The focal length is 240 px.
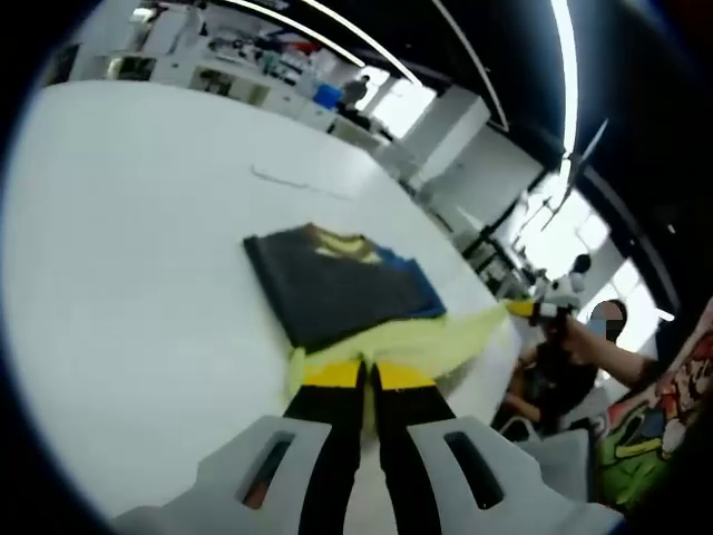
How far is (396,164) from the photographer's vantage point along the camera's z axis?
259.3 cm

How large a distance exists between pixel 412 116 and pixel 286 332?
216.77 inches

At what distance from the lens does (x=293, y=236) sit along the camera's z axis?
12.55 inches

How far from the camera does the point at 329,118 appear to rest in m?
2.128

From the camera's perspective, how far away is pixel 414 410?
0.069 metres

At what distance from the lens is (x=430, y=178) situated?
14.009 ft

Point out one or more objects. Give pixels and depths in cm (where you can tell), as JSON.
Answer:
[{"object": "colourful sleeve", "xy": [657, 412]}, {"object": "pale yellow cloth", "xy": [446, 334]}, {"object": "white table", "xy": [134, 256]}, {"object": "dark grey rectangle", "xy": [334, 292], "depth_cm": 28.8}, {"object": "blue garment", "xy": [423, 283], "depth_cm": 45.2}]

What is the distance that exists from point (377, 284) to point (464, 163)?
4.991 metres

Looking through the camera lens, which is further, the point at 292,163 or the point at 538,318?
the point at 292,163

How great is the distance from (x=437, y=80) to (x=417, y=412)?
577.2cm

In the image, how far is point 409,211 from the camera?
2.791 feet

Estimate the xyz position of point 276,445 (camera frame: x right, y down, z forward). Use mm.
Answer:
(-26, 54, 50)

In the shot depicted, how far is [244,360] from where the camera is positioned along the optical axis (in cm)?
17.2

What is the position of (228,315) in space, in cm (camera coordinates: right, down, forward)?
(-12.8, 5.1, 19.1)

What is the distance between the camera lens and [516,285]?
200.4 cm

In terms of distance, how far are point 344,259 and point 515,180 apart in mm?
4837

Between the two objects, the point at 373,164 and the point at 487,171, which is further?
the point at 487,171

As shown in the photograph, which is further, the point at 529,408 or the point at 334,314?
the point at 529,408
